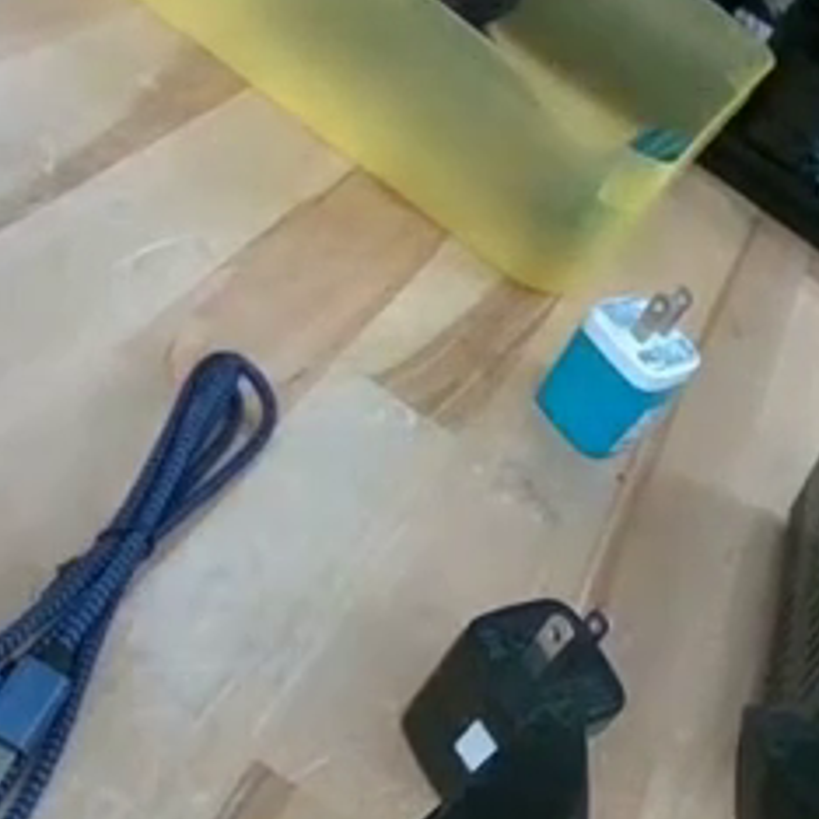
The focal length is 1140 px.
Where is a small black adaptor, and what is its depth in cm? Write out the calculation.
Location: (523, 680)
Edges: (408, 731), (600, 647)
Size in pixels = sqrt((600 - 408)^2 + (731 - 647)^2) = 210 px
Actual size ≈ 4.8 cm
Distance from the camera = focal length * actual size / size in pixels = 1140 * 4.8 / 210 = 26.1 cm
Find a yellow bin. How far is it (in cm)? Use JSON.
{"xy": [530, 124], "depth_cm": 36.6}
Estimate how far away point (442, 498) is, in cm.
31.9
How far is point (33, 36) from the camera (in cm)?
35.4
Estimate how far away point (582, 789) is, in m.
0.090
